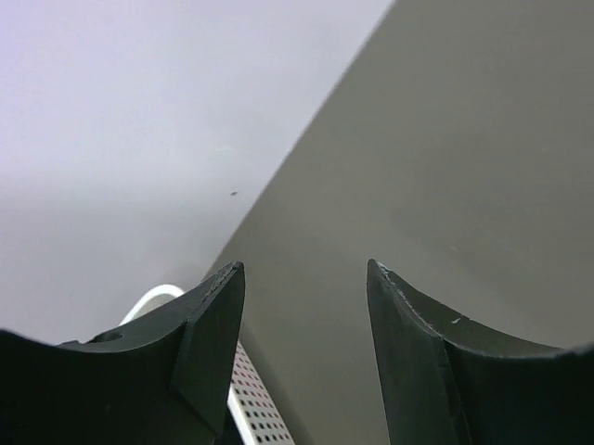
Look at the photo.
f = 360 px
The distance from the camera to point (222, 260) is 50cm.
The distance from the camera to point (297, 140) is 49cm.
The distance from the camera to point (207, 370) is 9cm.
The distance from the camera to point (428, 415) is 7cm.
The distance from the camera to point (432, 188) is 35cm.
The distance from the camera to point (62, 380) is 4cm.
